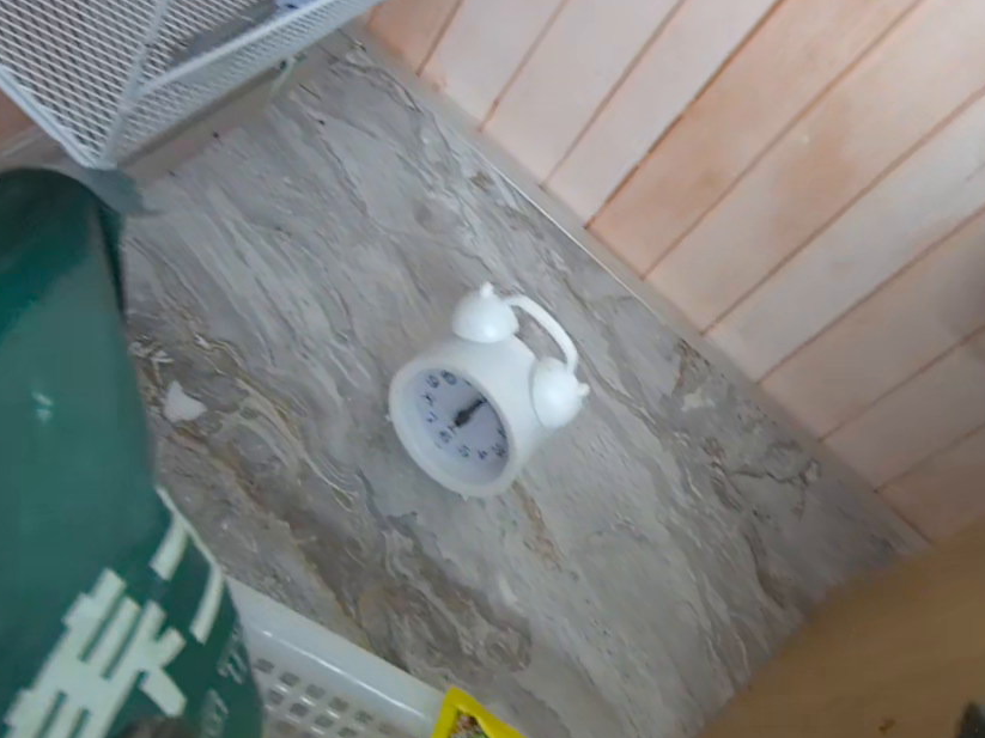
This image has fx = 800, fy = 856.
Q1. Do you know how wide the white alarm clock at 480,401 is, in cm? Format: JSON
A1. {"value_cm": 7.4}

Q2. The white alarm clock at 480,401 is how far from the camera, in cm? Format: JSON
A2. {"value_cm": 43.2}

